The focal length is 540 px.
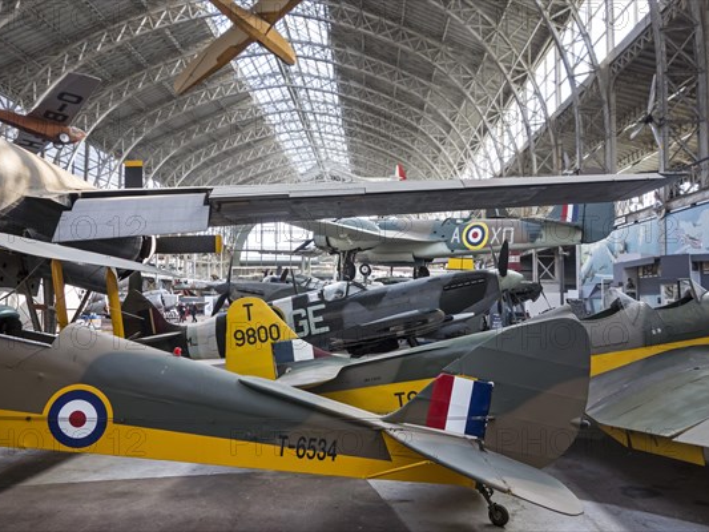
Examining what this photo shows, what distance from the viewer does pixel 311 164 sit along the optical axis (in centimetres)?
6228

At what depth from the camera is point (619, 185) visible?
5766 millimetres

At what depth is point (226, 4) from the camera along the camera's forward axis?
12.8 metres

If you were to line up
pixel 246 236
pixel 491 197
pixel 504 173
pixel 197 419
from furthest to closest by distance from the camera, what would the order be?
pixel 246 236 > pixel 504 173 > pixel 491 197 > pixel 197 419

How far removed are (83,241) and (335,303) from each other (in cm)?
481

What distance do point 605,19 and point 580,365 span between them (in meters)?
17.2

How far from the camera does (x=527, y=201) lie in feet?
20.3

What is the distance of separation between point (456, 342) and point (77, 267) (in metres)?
4.42

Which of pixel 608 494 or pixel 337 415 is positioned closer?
pixel 337 415

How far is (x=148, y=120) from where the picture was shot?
33.6 meters

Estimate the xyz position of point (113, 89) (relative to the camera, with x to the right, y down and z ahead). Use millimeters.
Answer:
(-12453, -9120, 28219)

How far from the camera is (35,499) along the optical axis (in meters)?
4.06

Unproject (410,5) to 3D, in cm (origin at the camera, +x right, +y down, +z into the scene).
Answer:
(247, -1149, 2394)

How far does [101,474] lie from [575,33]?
19.9 meters

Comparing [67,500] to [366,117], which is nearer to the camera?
[67,500]

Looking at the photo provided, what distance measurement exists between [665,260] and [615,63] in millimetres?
10312

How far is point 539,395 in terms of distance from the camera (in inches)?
136

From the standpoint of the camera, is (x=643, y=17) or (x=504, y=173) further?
(x=504, y=173)

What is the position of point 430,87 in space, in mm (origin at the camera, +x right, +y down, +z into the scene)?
(4148, -9778, 29612)

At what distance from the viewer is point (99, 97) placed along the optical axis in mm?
27725

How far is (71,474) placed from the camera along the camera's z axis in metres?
4.71

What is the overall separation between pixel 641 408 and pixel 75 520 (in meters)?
4.16

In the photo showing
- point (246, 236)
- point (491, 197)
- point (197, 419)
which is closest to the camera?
point (197, 419)
